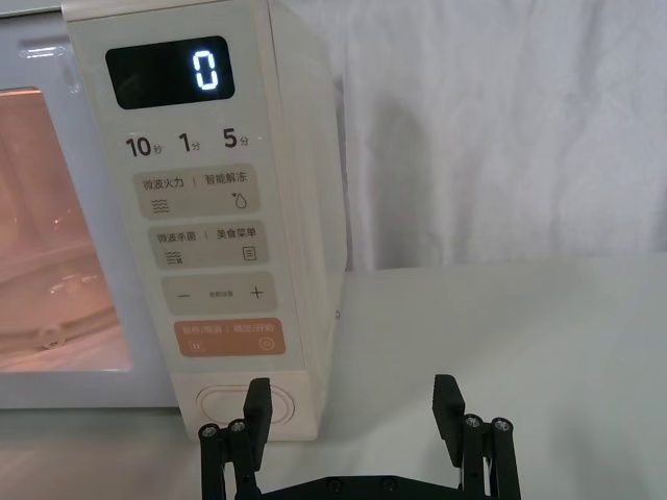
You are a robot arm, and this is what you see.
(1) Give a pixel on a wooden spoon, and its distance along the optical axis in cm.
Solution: I don't see any wooden spoon in this image.
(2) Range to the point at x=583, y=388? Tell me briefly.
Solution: The distance from the camera to the point at x=583, y=388 is 28.5cm.
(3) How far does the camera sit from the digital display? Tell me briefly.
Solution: From where the picture was taken, the digital display is about 16.9cm away.
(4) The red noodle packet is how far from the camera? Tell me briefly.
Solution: I can't answer that: there isn't a red noodle packet in the photo.
